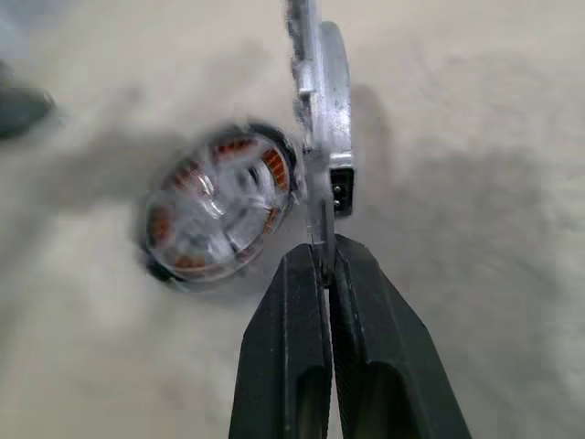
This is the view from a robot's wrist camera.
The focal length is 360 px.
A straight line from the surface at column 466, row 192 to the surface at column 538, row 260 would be 36 mm long.
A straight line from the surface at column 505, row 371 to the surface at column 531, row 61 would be 134 mm long.
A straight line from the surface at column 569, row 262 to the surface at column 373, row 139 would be 94 mm long.
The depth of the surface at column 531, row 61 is 159 mm.
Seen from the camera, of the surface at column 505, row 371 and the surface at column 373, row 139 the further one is the surface at column 373, row 139.
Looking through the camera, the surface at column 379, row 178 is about 164 mm away.
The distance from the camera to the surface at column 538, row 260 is 123 mm.
